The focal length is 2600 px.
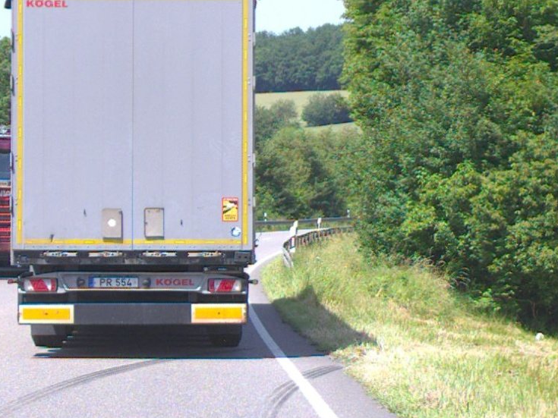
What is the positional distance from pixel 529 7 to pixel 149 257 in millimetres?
30047

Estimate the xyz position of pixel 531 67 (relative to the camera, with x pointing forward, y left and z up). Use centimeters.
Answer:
(5496, -530, 295)

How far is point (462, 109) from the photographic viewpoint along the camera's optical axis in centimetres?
5378

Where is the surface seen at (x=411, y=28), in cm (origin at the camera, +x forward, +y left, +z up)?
(6031, -306, 415)

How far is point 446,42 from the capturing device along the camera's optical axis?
5681 cm

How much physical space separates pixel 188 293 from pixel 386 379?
5.99 meters

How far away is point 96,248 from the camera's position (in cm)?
2609

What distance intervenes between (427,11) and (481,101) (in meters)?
5.39

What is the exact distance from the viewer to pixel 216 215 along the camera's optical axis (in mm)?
26105

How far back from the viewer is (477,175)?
5253 cm

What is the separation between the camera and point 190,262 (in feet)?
97.0

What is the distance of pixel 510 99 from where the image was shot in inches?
2098

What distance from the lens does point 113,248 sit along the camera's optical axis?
85.5 ft

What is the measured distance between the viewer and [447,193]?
5370 centimetres

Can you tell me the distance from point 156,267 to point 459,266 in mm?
25157

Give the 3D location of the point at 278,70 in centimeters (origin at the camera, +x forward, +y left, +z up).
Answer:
(2582, 1, 136)
